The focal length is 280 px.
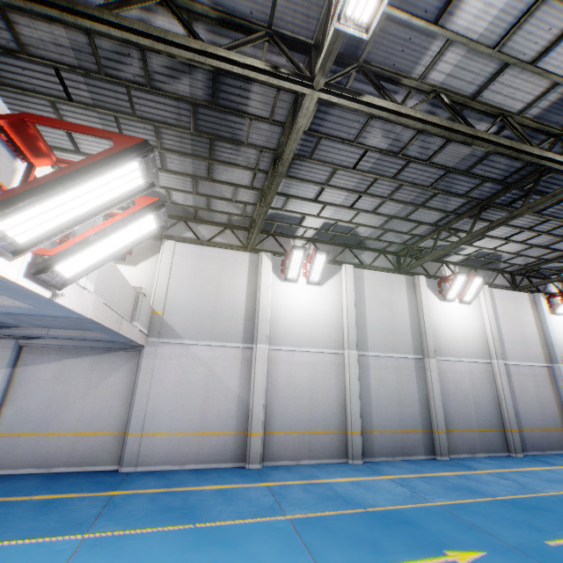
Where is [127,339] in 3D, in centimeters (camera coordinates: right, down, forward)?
(-424, 158, 773)

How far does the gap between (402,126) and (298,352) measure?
8366 mm

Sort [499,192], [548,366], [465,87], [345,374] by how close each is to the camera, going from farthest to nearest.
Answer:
[548,366] → [345,374] → [499,192] → [465,87]

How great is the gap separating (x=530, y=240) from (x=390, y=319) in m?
7.14

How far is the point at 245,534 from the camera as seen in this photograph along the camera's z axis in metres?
5.58

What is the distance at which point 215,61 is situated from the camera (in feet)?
15.6

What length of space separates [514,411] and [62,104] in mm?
20579

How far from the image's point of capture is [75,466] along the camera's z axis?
8625mm

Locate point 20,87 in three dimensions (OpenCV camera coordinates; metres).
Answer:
(-6.12, -4.55, 6.60)

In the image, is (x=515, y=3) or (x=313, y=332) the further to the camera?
(x=313, y=332)

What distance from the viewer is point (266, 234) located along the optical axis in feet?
41.5

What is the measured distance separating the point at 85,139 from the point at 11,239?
7.36 meters

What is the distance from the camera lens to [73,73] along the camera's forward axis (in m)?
6.24

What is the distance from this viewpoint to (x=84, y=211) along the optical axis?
2.82 m

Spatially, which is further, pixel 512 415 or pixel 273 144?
pixel 512 415

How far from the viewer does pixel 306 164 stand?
8664 mm

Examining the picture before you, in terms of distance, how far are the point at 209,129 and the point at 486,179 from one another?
8539 mm

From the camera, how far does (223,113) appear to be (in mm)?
7051

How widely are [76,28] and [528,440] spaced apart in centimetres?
2109

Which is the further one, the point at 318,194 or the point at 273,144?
the point at 318,194

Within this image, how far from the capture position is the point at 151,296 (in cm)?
1070

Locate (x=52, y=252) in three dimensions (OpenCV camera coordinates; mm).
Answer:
(-2526, -325, 3104)

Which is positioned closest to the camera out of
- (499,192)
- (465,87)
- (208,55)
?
(208,55)
